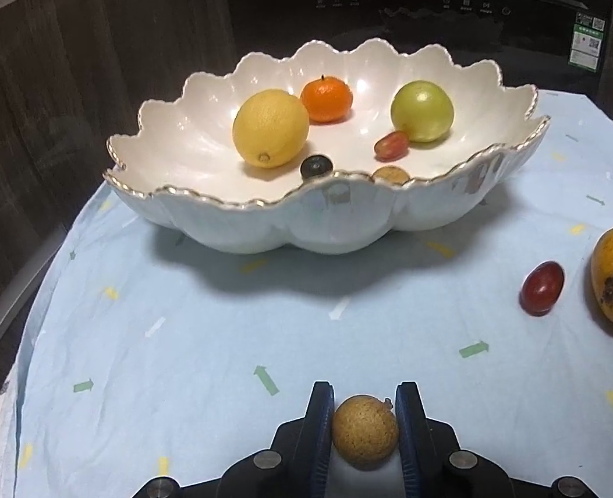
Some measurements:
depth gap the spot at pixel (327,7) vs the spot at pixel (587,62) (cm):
13.0
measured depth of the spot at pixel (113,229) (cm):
24.4
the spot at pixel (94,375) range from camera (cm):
15.4
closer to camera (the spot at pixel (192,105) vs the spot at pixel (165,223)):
spot at pixel (165,223)
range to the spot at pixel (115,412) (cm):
13.7
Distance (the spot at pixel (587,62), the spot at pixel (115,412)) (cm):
61.0
